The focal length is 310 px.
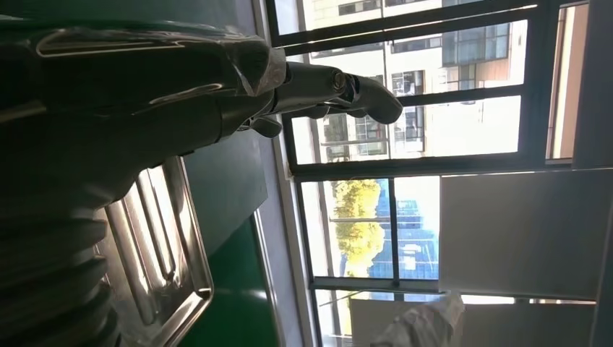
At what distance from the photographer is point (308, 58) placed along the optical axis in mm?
3208
